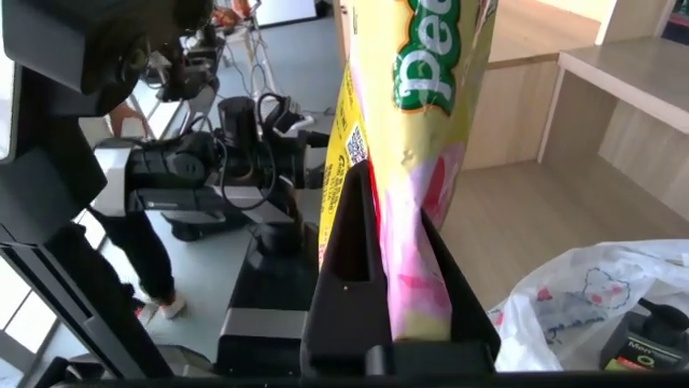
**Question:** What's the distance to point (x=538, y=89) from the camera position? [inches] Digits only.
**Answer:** 27.9

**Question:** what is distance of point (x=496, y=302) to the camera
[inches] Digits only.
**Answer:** 22.6

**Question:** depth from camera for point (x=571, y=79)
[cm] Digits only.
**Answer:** 69.0

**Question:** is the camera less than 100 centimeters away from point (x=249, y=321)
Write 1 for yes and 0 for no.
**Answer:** 1

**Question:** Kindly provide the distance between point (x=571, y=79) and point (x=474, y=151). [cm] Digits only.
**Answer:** 22.7

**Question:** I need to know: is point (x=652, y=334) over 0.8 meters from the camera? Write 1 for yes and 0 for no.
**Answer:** 0

